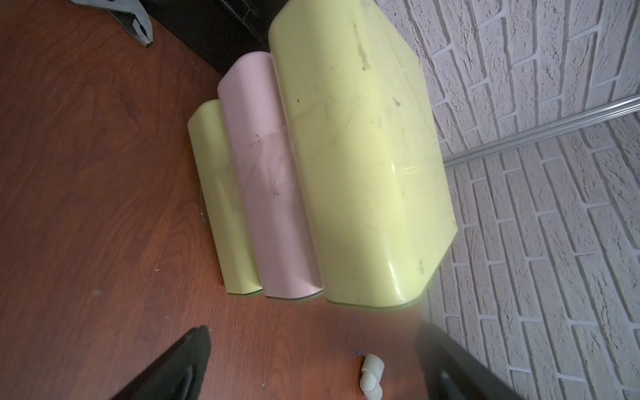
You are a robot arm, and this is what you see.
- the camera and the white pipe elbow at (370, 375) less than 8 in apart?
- No
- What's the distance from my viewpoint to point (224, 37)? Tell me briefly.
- Approximately 11.0 in.
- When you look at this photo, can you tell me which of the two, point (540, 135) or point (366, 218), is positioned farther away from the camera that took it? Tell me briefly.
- point (540, 135)
